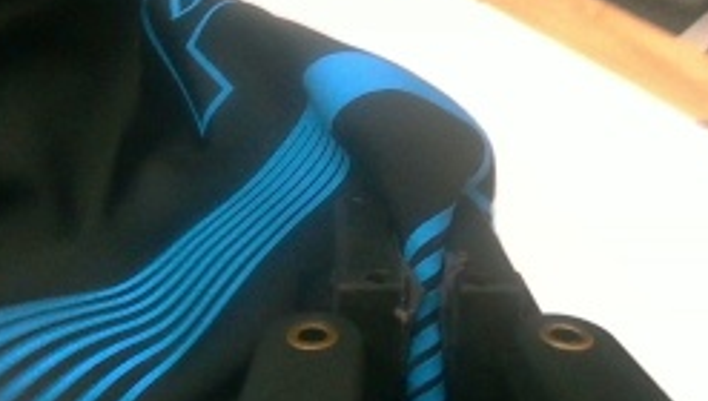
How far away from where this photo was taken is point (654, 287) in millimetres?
247

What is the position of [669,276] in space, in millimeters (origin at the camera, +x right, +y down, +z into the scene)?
(126, 31, 251)

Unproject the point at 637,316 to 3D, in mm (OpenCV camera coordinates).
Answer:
(107, 44, 237)

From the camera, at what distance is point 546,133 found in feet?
0.984

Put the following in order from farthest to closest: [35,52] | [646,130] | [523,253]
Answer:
[646,130], [523,253], [35,52]

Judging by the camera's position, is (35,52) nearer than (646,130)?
Yes

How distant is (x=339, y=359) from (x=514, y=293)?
0.026 m

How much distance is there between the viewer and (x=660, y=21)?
1496mm

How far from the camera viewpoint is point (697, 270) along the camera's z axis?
0.834 feet

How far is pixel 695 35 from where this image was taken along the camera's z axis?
1422 millimetres

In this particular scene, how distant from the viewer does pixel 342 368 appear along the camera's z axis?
0.213ft

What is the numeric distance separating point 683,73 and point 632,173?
0.423 ft

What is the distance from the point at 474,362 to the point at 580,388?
1.8cm

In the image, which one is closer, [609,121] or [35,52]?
[35,52]

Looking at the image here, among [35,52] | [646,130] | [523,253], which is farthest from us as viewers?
[646,130]

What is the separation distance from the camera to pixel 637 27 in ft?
1.319

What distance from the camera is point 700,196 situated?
11.11 inches

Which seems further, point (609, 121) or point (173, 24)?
point (609, 121)

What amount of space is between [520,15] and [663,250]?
19.8 cm

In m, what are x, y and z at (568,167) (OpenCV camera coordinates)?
(0.098, -0.015, 0.286)

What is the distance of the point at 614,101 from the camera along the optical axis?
0.319m

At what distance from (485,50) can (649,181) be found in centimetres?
11.0

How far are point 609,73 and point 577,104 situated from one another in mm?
36
